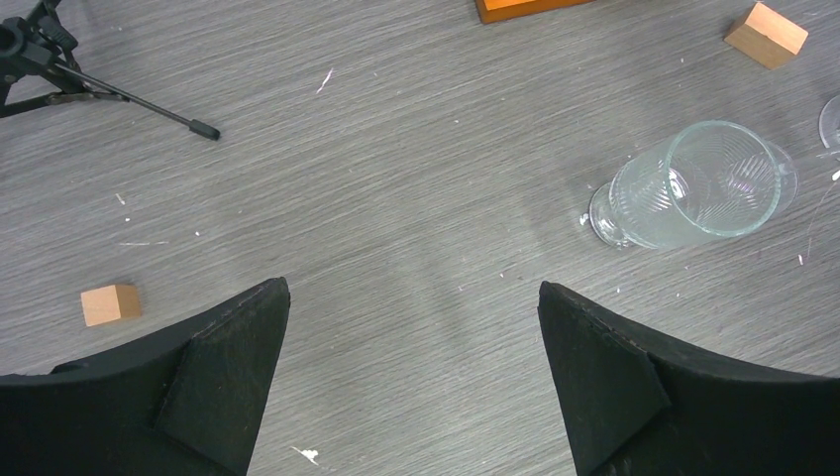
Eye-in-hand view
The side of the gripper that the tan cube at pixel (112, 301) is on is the left.
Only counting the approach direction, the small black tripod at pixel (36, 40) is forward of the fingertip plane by 20cm.
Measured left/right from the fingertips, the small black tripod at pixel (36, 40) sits 25cm to the left.
